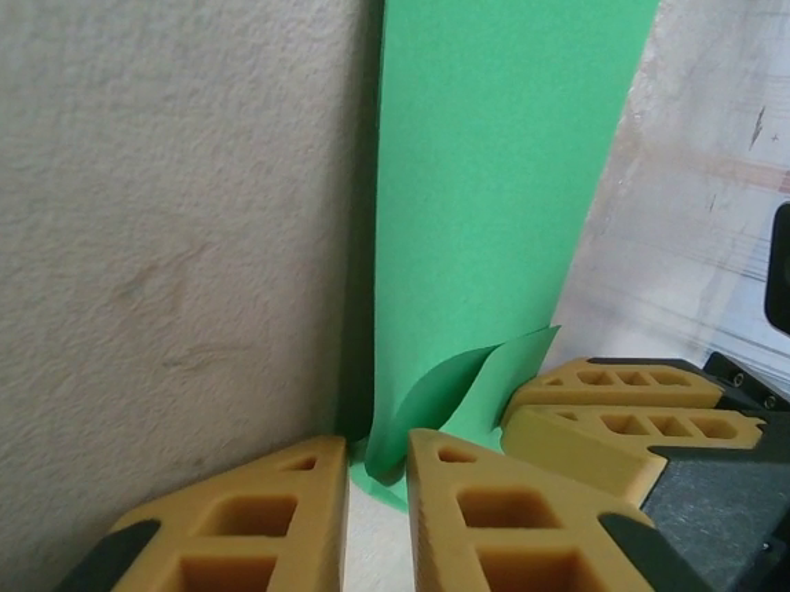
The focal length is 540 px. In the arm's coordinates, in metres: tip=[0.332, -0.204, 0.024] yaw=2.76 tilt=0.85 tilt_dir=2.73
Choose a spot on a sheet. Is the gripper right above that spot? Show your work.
Sheet: pixel (497, 165)
Spot straight below the gripper: (363, 447)
Gap right in the image ~ 0.039 m
Gap up in the image ~ 0.042 m
Image right, in the arm's axes = (cos(yaw), sin(yaw)) = (cos(2.76), sin(2.76)) = (-0.928, 0.372)
Image up, in the arm's axes = (-sin(yaw), cos(yaw)) = (-0.372, -0.928)
Move = gap right * image right + gap up * image up = 0.039 * (-0.928, 0.372) + 0.042 * (-0.372, -0.928) = (-0.052, -0.024) m
Target = tip + move = (0.332, -0.204) + (-0.052, -0.024) = (0.280, -0.228) m
Length of the move = sqrt((-0.052)**2 + (-0.024)**2) = 0.057 m
Lined up (within 0.02 m)? 0.057 >= 0.02, so no
